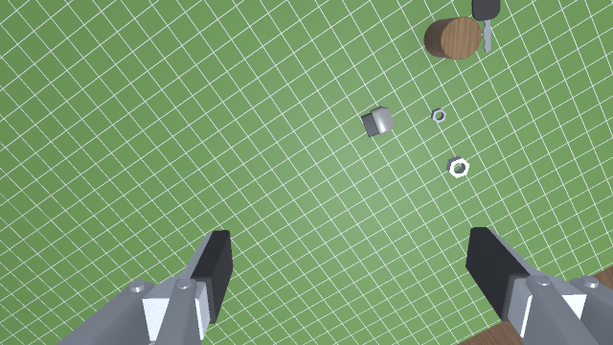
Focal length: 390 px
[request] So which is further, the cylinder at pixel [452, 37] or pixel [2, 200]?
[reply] pixel [2, 200]
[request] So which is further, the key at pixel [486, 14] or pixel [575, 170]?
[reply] pixel [575, 170]
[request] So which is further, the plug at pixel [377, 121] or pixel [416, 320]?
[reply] pixel [416, 320]
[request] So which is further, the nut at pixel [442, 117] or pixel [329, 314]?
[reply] pixel [329, 314]
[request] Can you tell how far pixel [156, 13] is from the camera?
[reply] approximately 0.364 meters
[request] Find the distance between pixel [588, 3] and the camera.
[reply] approximately 0.370 meters
